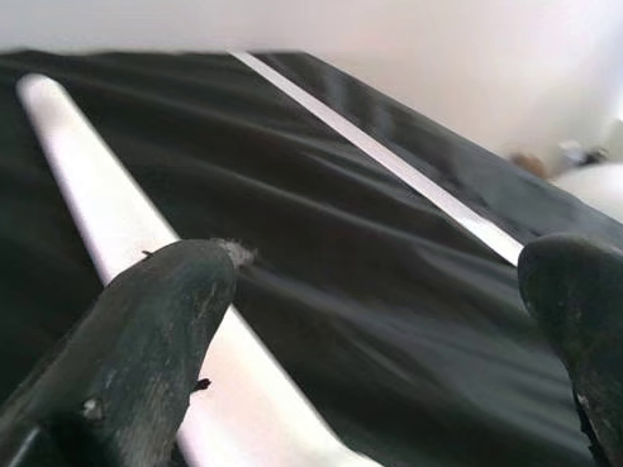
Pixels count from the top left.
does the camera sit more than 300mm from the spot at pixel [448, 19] yes
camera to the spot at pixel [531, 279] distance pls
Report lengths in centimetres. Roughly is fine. 9
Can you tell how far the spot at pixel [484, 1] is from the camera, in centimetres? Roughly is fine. 77
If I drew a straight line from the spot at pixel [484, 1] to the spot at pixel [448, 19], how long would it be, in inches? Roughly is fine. 3
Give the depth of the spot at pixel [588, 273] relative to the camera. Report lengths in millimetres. 79
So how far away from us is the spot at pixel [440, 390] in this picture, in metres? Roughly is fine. 0.23
